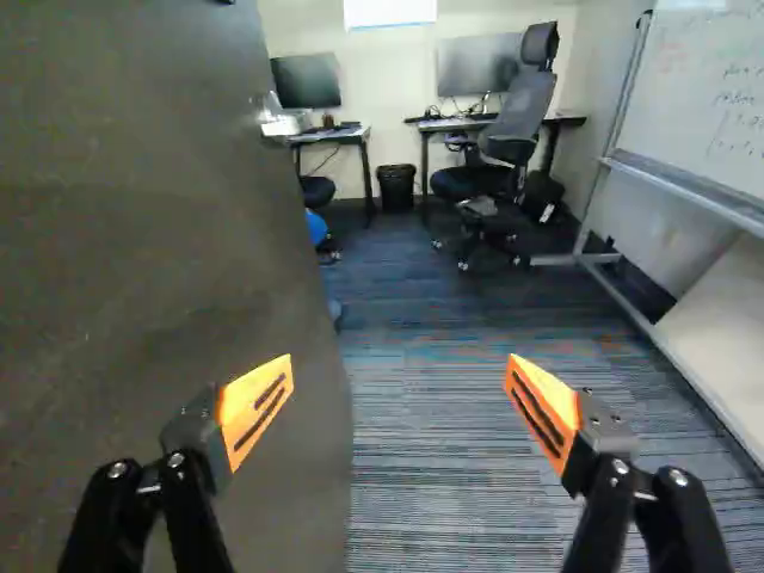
The distance from the bin at <396, 178> to the whiteboard at <694, 119> is 2.02 m.
The bin has a width of 0.31 m.
The depth of the bin is 2.64 m.
Relative to the camera, the whiteboard at <694, 119> sits at a depth of 0.96 m.
